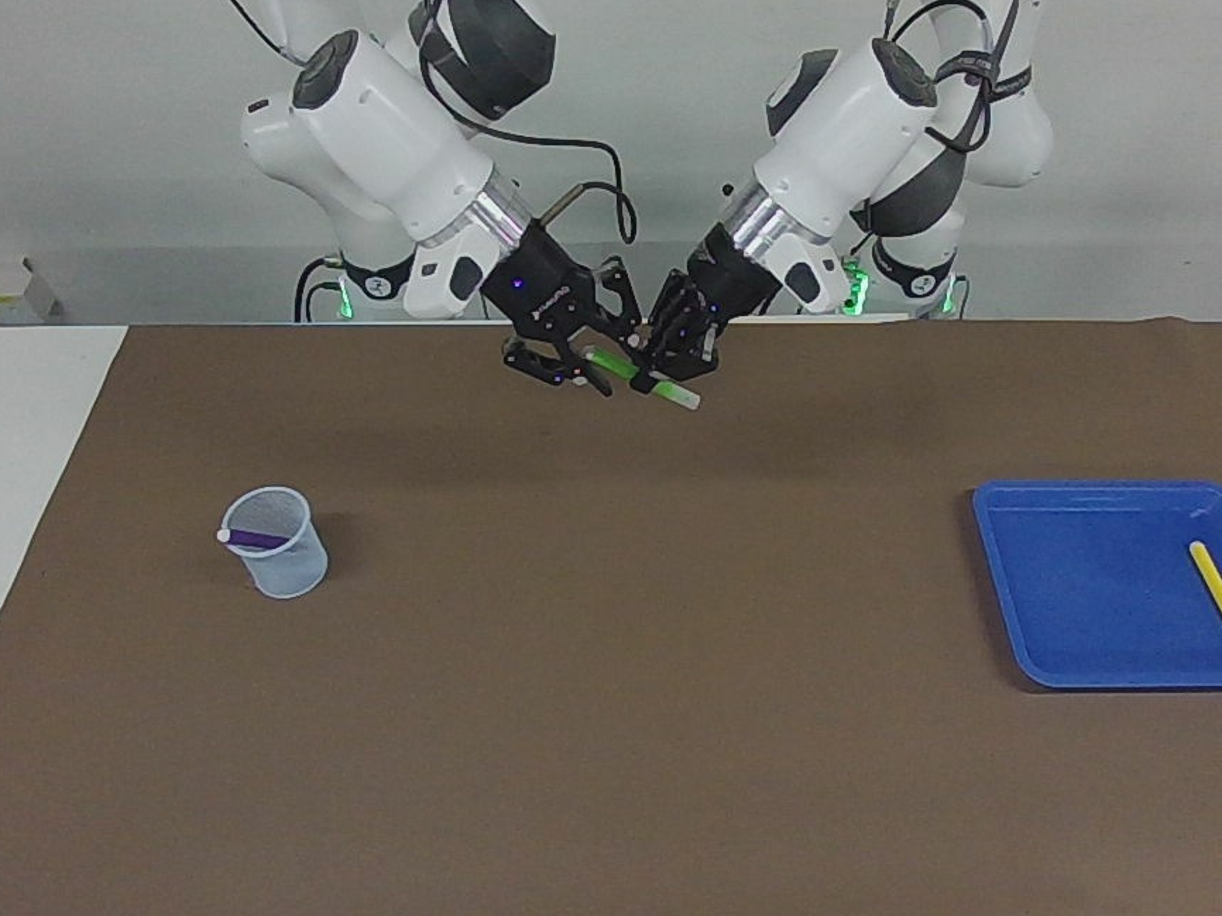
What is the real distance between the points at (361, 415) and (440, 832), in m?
0.552
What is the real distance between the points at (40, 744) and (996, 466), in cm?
111.8
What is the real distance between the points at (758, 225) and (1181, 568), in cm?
69.9
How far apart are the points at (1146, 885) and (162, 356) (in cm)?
132.3
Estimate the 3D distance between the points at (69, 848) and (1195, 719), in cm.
113.5
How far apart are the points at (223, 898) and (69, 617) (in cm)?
37.6
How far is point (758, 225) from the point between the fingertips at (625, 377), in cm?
19.8
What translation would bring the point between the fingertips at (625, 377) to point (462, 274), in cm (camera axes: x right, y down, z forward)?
-11.7, -5.6, -16.7
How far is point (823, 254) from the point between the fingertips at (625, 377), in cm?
21.5
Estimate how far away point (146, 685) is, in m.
0.918
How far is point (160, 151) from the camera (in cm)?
168.3
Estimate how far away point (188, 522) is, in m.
1.032
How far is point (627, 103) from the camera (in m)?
1.647
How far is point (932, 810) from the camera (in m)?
0.858
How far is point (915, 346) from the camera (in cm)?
122.0
